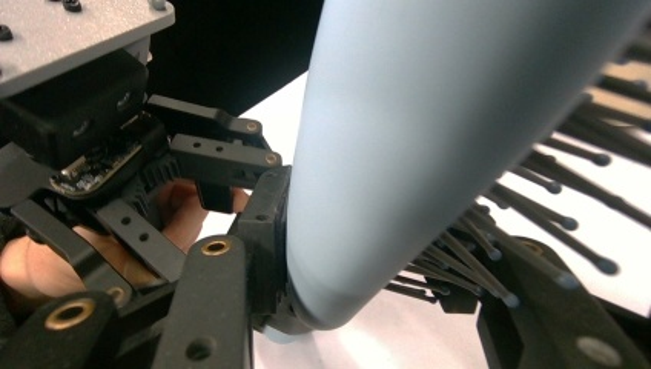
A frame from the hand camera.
I want to know how far point (146, 129) is from the camera. Give it in centimetres.
About 14.8cm.

Compare the depth of point (515, 285) and point (376, 325). Which is farther?
Point (376, 325) is the farther one.

Find the distance between point (71, 237) and the camera. Give it in centimetres.
Close to 11.5cm.

Can you measure point (203, 132) to point (515, 285)? Give it in centimetres.
Around 15.0cm.

If you measured from the camera, how much farther would point (203, 132) be than point (226, 252)? Give it in centimetres.
9.8cm behind.

Between point (146, 129) and point (376, 325), what's the distance? Give it in centimetres.
I get 15.8cm.

Estimate the camera's range to point (258, 169). Give it in centimetres.
Estimated at 14.9cm.

